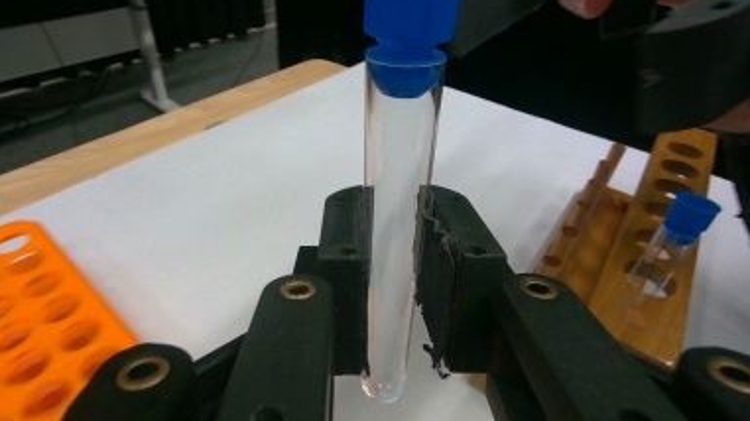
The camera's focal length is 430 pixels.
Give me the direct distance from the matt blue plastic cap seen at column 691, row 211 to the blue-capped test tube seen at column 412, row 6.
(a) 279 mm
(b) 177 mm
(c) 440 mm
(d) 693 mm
b
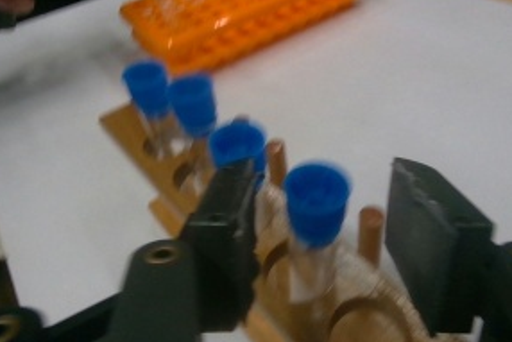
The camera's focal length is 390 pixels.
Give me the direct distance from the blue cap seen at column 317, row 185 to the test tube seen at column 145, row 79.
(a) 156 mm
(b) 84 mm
b
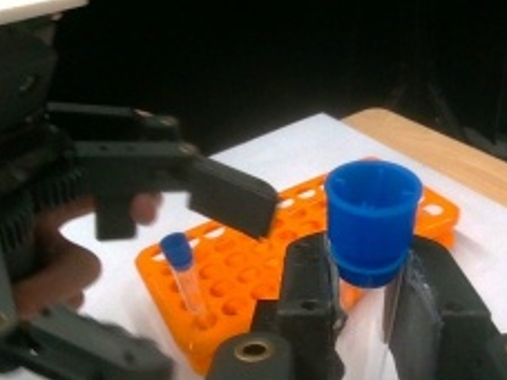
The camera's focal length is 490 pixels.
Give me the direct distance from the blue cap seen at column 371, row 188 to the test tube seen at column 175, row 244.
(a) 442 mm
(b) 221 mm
b
